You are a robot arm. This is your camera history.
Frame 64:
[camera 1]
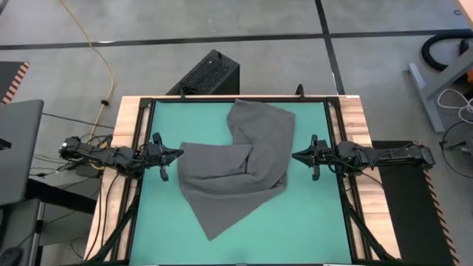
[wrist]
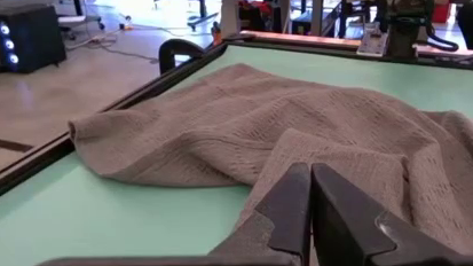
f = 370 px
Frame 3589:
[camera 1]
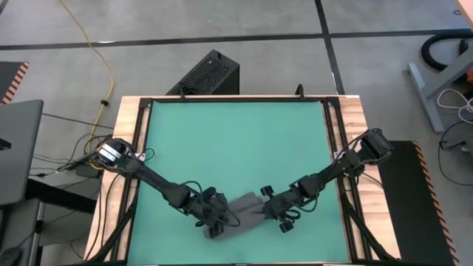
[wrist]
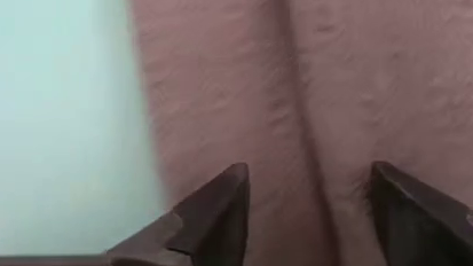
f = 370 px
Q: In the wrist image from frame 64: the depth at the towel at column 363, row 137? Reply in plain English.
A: The camera depth at the towel at column 363, row 137 is 40.4 centimeters.
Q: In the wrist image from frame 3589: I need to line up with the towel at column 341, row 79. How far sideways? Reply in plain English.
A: Compared with the fingertips, the towel at column 341, row 79 sits off to the side by 1.1 centimeters to the right.
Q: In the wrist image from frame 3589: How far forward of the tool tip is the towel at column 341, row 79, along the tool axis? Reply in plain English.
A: Moving straight along its axis, the tool tip reaches the level of the towel at column 341, row 79 after 1.8 centimeters.
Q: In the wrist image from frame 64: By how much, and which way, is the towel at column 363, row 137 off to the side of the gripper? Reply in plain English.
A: The side offset from the fingertips to the towel at column 363, row 137 works out to 8.6 centimeters to the right.
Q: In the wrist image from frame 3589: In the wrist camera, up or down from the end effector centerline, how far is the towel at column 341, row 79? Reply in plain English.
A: In the tool frame, the up-or-down offset from the tool line to the towel at column 341, row 79 is 2.6 centimeters up.
